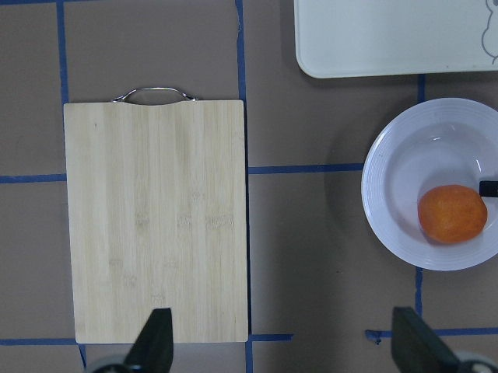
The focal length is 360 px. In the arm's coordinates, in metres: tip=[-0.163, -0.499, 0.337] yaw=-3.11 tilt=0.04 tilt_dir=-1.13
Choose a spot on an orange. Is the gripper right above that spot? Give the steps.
Orange: pixel (452, 210)
Where the gripper would land: (264, 211)
Gap right in the picture ≈ 0.224 m
Gap up in the picture ≈ 0.008 m
Picture right, in the arm's axes = (cos(yaw), sin(yaw)) = (cos(-3.11), sin(-3.11)) = (-1.000, -0.032)
Picture up, in the arm's axes = (-sin(yaw), cos(yaw)) = (0.032, -1.000)
Move = gap right × picture right + gap up × picture up = 0.224 × (-1.000, -0.032) + 0.008 × (0.032, -1.000) = (-0.224, -0.015) m
Goal = tip + move = (-0.163, -0.499) + (-0.224, -0.015) = (-0.387, -0.514) m
Distance to move = √((-0.224)² + (-0.015)²) = 0.225 m
Lined up (within 0.02 m)? 0.225 ≥ 0.02, so no
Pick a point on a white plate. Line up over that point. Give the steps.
White plate: pixel (441, 143)
Where the gripper would land: (264, 211)
Gap right in the picture ≈ 0.238 m
Gap up in the picture ≈ 0.091 m
Picture right, in the arm's axes = (cos(yaw), sin(yaw)) = (cos(-3.11), sin(-3.11)) = (-1.000, -0.032)
Picture up, in the arm's axes = (-sin(yaw), cos(yaw)) = (0.032, -1.000)
Move = gap right × picture right + gap up × picture up = 0.238 × (-1.000, -0.032) + 0.091 × (0.032, -1.000) = (-0.235, -0.099) m
Goal = tip + move = (-0.163, -0.499) + (-0.235, -0.099) = (-0.398, -0.598) m
Distance to move = √((-0.235)² + (-0.099)²) = 0.255 m
Lined up before moving (within 0.02 m)? 0.255 ≥ 0.02, so no
